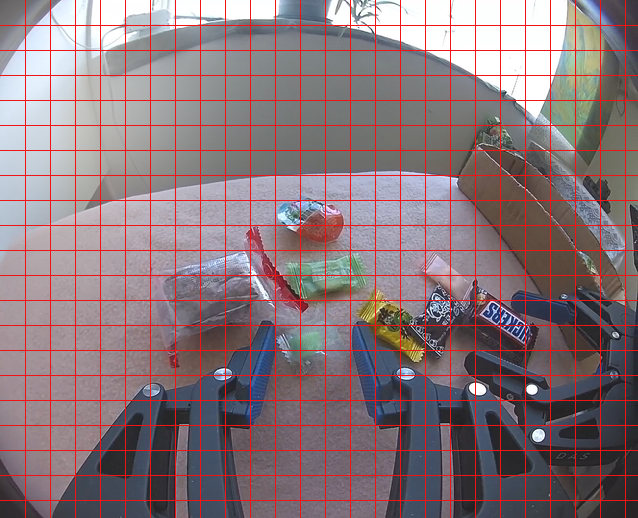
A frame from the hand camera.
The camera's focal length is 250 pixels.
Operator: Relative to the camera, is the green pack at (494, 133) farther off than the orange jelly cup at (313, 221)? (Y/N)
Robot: Y
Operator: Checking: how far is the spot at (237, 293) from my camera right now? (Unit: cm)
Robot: It's 10.6 centimeters away.
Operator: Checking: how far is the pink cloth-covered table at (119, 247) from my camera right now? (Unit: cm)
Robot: Around 14.3 centimeters.
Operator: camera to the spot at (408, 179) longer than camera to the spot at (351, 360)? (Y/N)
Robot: Y
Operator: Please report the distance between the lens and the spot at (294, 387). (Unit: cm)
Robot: I'd say 10.9 centimeters.
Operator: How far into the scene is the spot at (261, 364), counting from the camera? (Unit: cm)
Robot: I'd estimate 8.8 centimeters.
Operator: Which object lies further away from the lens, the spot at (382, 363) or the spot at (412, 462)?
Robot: It would be the spot at (382, 363).
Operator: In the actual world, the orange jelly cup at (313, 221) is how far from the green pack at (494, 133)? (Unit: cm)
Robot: About 89.3 centimeters.
